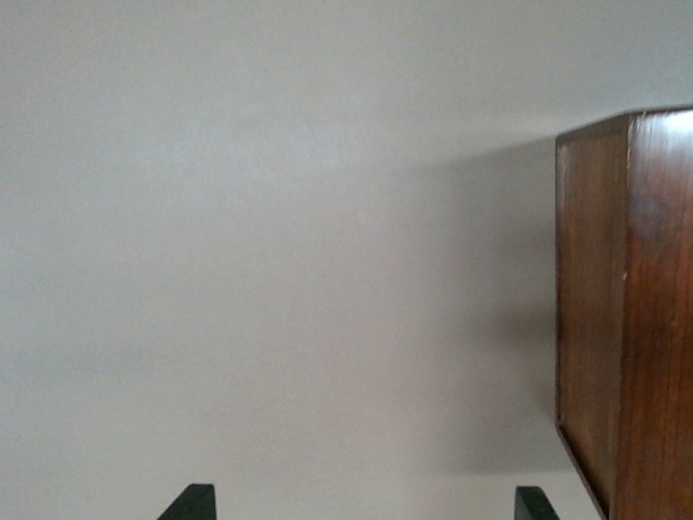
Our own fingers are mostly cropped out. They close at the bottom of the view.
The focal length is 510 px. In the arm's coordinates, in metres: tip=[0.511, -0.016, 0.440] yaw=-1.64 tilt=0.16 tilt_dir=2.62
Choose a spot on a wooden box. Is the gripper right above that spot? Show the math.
Wooden box: at (685, 204)
Spot straight below the gripper: (414, 285)
Error right in the picture ≈ 0.198 m
Error up in the picture ≈ 0.093 m
Picture right, in the arm's axes = (cos(yaw), sin(yaw)) = (cos(-1.64), sin(-1.64)) = (-0.069, -0.998)
Picture up, in the arm's axes = (-sin(yaw), cos(yaw)) = (0.998, -0.069)
Move = error right × picture right + error up × picture up = 0.198 × (-0.069, -0.998) + 0.093 × (0.998, -0.069) = (0.079, -0.204) m
New position = tip + move = (0.511, -0.016) + (0.079, -0.204) = (0.590, -0.220) m
Length of the move = √(0.079² + (-0.204)²) = 0.219 m
Lined up (within 0.02 m)? 0.219 ≥ 0.02, so no
